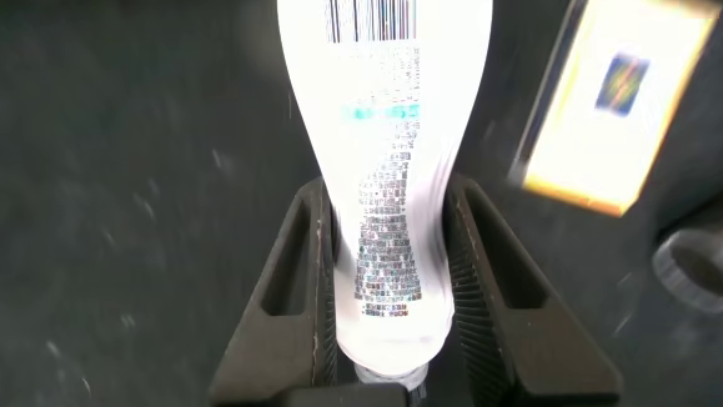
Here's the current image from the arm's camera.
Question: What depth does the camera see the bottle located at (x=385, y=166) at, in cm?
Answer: About 9.8 cm

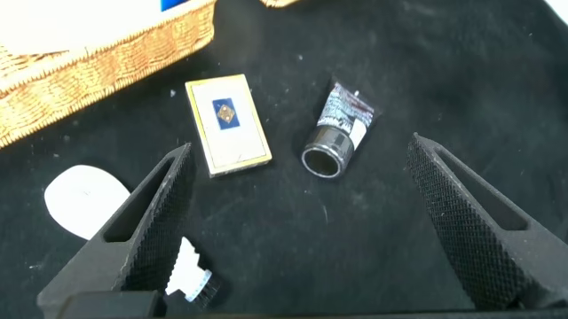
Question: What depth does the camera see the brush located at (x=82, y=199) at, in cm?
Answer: About 21.6 cm

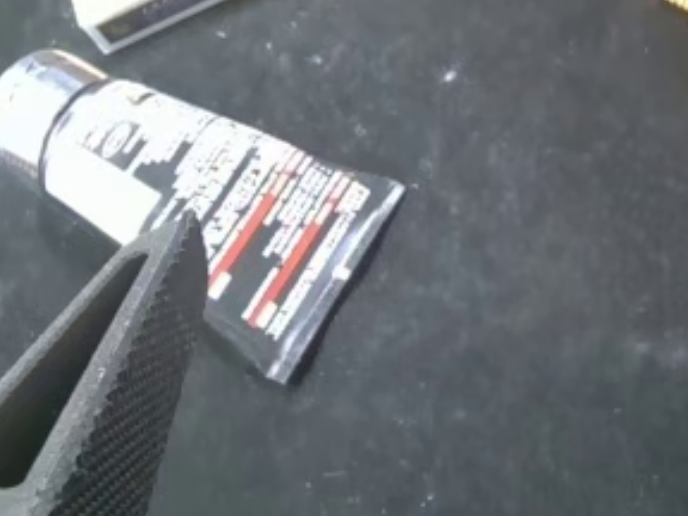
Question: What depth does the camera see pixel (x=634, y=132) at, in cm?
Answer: About 24.8 cm

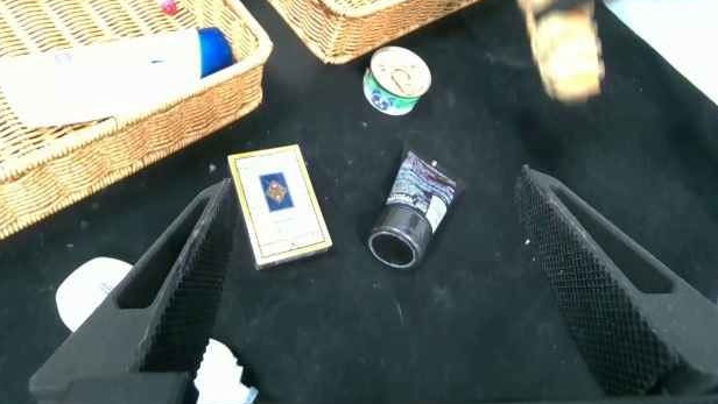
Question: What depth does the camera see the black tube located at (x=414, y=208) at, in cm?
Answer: About 31.2 cm

